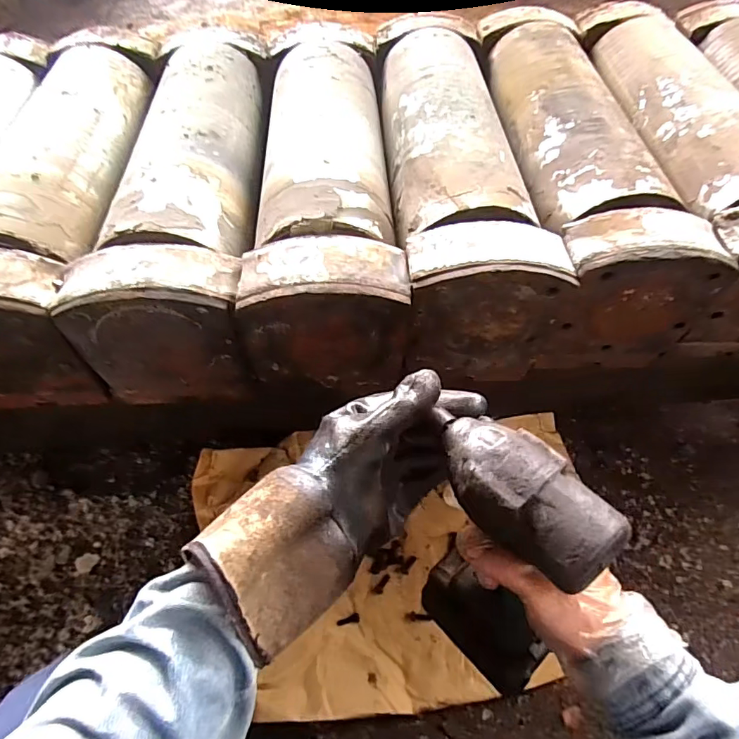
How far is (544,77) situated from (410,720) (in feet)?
2.914

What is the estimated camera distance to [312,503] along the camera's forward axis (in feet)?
0.979

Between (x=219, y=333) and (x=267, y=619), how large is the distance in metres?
0.281

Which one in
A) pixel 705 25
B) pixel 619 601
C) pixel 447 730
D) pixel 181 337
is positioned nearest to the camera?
pixel 619 601

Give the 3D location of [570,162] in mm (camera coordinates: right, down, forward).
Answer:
(225, -231, 533)

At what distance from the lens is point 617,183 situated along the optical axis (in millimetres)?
491

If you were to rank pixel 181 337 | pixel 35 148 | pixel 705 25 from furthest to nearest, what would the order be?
pixel 705 25
pixel 35 148
pixel 181 337

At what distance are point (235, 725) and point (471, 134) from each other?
22.80 inches

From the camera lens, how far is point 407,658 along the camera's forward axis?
0.686m

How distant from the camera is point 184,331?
18.32 inches

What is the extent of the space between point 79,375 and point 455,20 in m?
0.753

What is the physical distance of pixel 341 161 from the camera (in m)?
0.522

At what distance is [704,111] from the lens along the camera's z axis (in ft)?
1.901

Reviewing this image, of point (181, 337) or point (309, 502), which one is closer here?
point (309, 502)

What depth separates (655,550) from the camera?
30.57 inches

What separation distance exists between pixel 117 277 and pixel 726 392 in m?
1.024

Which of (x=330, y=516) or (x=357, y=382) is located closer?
(x=330, y=516)

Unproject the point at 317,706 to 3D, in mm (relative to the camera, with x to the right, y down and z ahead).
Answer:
(-69, 447, 632)

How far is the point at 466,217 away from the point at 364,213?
0.336ft

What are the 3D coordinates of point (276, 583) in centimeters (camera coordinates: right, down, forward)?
(-5.6, 13.1, 29.1)

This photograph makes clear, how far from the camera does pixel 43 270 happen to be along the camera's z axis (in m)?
0.469

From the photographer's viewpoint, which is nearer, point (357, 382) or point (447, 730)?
point (357, 382)

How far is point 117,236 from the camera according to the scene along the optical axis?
1.542ft
